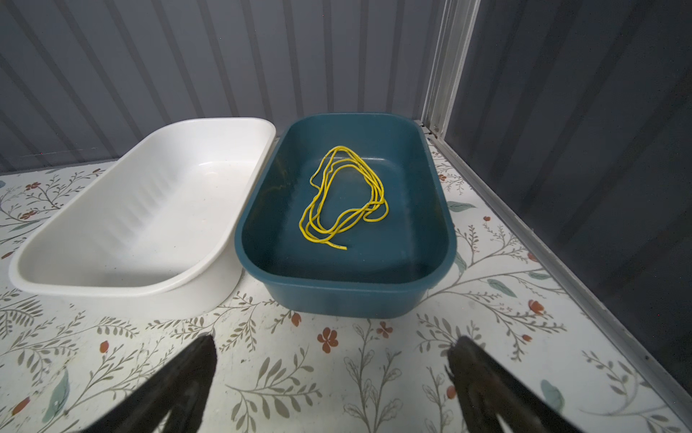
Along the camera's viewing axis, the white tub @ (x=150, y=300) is 6 in out.
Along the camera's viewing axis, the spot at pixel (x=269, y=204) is 9 in out.
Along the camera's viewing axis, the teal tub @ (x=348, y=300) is 6 in out.
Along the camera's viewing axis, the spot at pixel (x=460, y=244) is 10 in out.
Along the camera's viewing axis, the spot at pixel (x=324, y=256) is 9 in out.
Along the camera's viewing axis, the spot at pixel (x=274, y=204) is 10 in out.
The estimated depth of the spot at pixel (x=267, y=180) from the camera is 9 in.
